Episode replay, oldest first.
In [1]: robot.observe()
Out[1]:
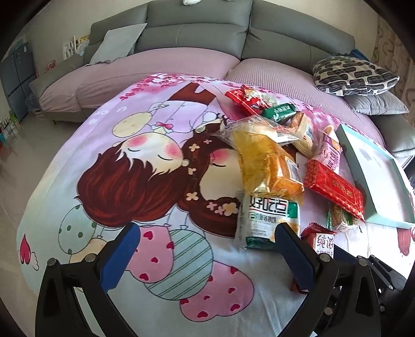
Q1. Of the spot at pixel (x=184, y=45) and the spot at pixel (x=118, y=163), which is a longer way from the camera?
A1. Farther: the spot at pixel (x=184, y=45)

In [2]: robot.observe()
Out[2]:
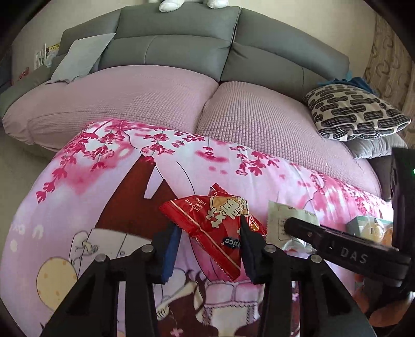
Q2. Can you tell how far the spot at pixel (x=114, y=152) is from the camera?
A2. About 20.1 cm from the camera.

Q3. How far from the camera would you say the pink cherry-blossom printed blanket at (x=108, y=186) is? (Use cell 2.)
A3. It's about 16.2 cm away.

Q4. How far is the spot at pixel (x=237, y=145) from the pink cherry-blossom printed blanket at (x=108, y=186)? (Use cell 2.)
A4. ~22.1 cm

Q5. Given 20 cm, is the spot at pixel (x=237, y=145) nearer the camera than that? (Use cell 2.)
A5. no

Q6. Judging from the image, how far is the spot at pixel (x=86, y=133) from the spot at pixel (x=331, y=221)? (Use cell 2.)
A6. Close to 44.3 cm.

